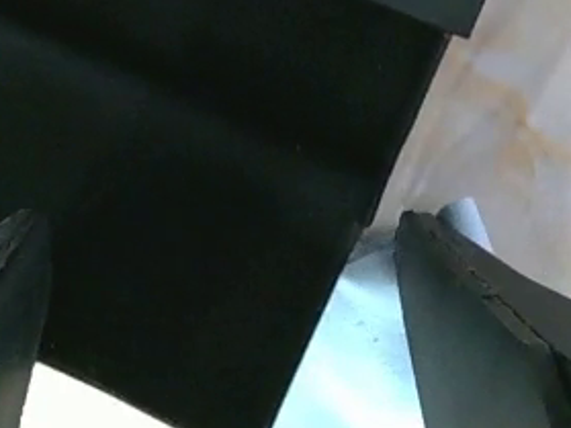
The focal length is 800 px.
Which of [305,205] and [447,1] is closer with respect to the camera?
[447,1]

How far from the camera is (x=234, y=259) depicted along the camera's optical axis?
5.89 inches

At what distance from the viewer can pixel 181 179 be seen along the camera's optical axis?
15.1 centimetres

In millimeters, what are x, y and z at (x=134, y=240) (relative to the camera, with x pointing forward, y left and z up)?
(149, 28, -5)

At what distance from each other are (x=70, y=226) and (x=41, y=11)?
42mm

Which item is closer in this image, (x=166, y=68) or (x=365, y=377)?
(x=166, y=68)

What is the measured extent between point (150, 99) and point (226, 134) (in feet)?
0.05

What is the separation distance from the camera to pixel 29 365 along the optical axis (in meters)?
0.14

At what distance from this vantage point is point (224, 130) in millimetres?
152

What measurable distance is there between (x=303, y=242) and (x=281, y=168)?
1.4cm

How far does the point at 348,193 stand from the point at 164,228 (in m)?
0.04

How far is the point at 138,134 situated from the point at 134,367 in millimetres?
43

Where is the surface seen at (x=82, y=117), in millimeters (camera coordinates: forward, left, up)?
(151, 39, 18)

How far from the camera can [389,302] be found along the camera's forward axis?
165 millimetres

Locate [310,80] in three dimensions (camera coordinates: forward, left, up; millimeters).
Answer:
(146, -4, 25)

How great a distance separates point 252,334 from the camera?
14.8 centimetres

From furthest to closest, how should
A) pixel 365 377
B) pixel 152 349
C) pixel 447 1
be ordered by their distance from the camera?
pixel 365 377, pixel 152 349, pixel 447 1

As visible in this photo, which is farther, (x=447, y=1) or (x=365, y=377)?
(x=365, y=377)

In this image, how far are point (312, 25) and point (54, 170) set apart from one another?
5.5 cm

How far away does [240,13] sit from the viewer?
0.14 metres

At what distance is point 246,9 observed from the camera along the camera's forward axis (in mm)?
143

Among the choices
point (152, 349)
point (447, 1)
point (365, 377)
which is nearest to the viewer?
point (447, 1)

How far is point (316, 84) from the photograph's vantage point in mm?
147
